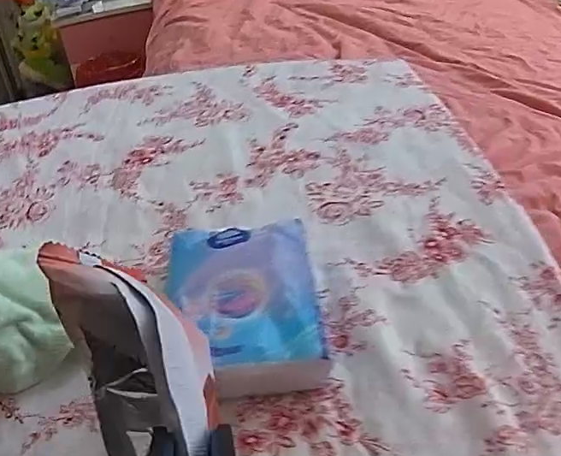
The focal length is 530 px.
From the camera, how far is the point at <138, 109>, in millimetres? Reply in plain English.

The point at <138, 109> lies at roughly 355 millimetres from the camera.

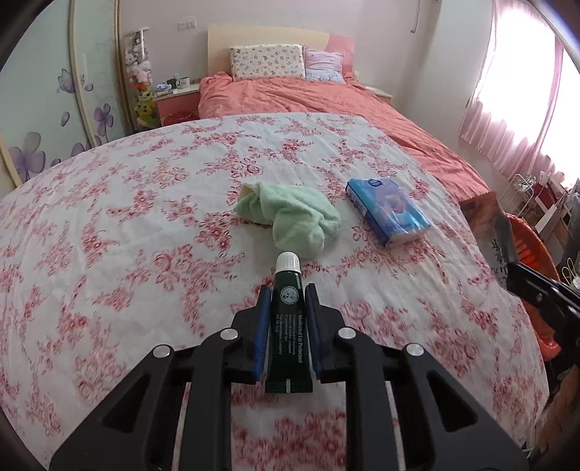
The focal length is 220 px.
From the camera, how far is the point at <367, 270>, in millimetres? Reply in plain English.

The point at <367, 270> lies at roughly 159 millimetres from the camera.

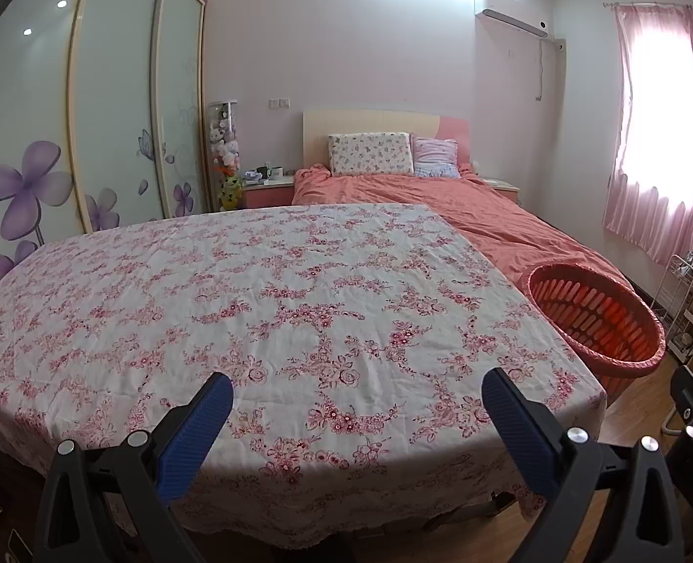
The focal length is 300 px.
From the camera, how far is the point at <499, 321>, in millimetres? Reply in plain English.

The point at <499, 321> lies at roughly 304 millimetres from the camera.

